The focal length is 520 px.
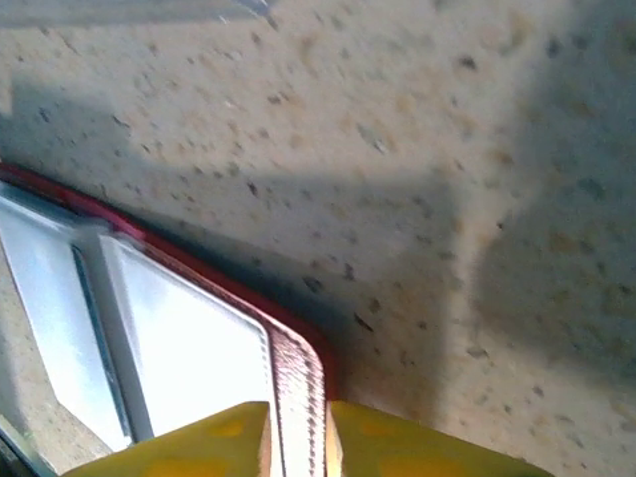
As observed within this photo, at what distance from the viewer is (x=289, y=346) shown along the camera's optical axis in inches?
3.90

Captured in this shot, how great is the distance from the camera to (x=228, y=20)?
0.09 meters

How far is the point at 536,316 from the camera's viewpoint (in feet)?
0.23

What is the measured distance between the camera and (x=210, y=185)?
106 mm

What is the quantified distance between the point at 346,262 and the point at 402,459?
0.107 ft

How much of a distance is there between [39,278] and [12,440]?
0.34 meters

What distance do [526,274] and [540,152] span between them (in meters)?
0.02

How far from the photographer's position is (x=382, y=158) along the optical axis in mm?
77

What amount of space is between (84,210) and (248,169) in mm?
68

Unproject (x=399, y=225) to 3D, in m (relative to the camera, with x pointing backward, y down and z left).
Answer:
(-0.080, -0.002, -0.012)

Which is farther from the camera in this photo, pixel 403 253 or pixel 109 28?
pixel 109 28

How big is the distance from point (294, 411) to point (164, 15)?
81mm

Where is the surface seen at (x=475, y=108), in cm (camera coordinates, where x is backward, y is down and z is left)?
(-6.5, -1.6, -1.9)

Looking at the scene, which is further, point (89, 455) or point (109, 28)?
point (89, 455)

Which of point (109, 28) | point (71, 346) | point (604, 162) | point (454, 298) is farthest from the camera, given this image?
point (71, 346)

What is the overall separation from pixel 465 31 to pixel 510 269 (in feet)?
0.10

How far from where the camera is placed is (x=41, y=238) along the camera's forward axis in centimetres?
15.0

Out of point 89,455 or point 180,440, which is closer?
point 180,440

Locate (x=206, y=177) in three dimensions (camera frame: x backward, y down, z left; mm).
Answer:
(-106, -13, 23)

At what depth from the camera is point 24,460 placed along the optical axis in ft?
1.39

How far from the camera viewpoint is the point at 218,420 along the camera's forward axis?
0.08 meters

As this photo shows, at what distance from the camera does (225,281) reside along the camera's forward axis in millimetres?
109

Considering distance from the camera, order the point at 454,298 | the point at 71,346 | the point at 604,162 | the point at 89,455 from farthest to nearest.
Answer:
the point at 89,455 > the point at 71,346 > the point at 454,298 > the point at 604,162
